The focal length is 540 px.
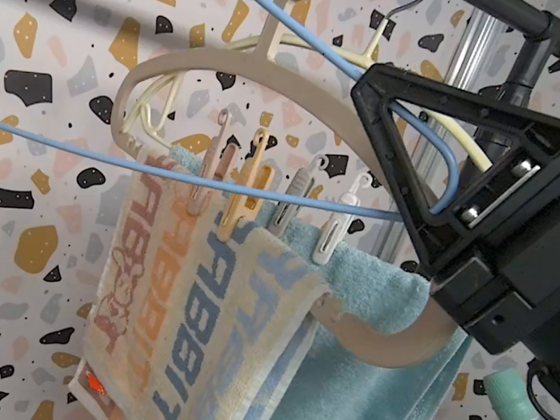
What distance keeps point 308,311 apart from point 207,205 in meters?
0.12

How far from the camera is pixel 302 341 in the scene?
0.35 meters

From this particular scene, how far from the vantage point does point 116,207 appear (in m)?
0.69

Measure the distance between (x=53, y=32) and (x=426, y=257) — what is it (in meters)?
0.50

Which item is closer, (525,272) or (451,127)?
(525,272)

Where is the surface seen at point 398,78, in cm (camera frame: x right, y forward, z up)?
(4.0, 22.8, 4.4)

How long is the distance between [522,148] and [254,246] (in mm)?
197

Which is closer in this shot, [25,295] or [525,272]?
[525,272]

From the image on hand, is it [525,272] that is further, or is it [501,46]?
[501,46]

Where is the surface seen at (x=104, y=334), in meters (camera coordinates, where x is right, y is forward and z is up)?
(-0.163, 0.475, -0.108)

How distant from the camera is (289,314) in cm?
34.9

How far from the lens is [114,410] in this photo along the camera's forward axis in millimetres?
462

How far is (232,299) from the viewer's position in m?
0.38

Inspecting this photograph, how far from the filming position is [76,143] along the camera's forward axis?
0.63m

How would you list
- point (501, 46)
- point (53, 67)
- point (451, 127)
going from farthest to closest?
point (501, 46) > point (53, 67) > point (451, 127)

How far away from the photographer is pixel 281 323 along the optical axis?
0.35 meters

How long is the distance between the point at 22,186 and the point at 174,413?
0.34 m

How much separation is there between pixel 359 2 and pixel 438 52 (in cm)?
17.7

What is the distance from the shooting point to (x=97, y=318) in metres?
0.49

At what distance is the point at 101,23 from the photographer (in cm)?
61.1

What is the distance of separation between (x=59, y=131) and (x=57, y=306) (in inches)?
8.66

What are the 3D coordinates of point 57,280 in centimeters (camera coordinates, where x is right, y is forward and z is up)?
(-29.1, 66.4, -8.5)

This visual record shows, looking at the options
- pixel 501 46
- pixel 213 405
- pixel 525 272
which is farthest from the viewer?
pixel 501 46
